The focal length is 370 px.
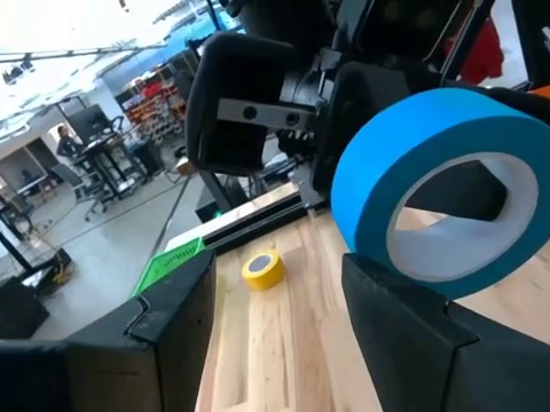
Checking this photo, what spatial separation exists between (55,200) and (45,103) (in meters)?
1.165

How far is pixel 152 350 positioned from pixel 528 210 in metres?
0.107

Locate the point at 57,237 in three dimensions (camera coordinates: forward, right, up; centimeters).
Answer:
(400.0, -243.0, -35.2)

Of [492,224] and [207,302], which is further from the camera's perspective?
[492,224]

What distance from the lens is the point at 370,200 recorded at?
0.319 feet

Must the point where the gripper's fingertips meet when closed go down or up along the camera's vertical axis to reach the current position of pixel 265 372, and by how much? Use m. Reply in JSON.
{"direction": "down", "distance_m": 0.166}

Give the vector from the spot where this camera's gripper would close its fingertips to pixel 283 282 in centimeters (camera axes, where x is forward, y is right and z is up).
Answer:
(43.9, 0.8, -9.2)

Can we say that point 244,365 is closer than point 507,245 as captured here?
No

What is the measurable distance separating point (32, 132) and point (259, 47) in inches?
196.11

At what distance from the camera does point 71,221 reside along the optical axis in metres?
4.239

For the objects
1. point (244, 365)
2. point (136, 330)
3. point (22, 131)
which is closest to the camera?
point (136, 330)

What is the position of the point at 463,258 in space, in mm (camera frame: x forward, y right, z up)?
(119, 59, -16)

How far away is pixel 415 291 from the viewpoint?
7.9 cm

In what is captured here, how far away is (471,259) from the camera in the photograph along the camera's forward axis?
0.385 ft

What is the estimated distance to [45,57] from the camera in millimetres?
4174

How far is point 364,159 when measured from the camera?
0.103 m

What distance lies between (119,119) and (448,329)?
500.4 centimetres

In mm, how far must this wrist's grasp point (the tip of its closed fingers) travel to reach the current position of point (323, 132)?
75

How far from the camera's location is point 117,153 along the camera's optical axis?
14.499 feet

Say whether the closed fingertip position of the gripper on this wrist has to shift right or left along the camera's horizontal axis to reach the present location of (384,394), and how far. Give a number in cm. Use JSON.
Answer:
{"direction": "right", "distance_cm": 2.0}

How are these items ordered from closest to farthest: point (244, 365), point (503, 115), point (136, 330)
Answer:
point (136, 330), point (503, 115), point (244, 365)

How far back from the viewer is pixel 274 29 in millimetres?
226

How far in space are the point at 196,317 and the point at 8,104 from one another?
5.177 metres

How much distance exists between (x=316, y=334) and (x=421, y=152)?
0.371 meters

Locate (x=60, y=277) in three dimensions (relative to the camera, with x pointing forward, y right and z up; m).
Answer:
(3.365, -2.025, -0.675)

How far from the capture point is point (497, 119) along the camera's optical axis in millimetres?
91

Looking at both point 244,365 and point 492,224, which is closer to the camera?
point 492,224
